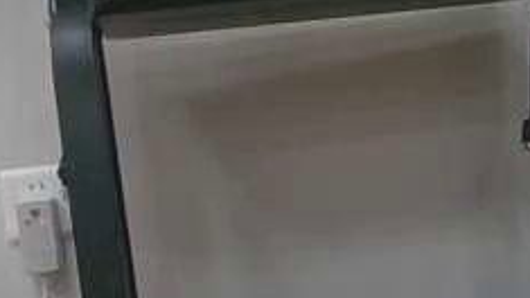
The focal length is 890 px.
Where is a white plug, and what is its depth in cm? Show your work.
Location: (30, 190)
Edge pixels: (30, 168), (30, 272)
Apparent size = 272 - 168 = 104 px
Real size ~ 12.2 cm
Distance from the camera = focal length * real size / apparent size = 890 * 12.2 / 104 = 104.4 cm
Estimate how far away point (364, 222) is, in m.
1.092
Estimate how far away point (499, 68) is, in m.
1.078
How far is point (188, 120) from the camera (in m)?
1.048
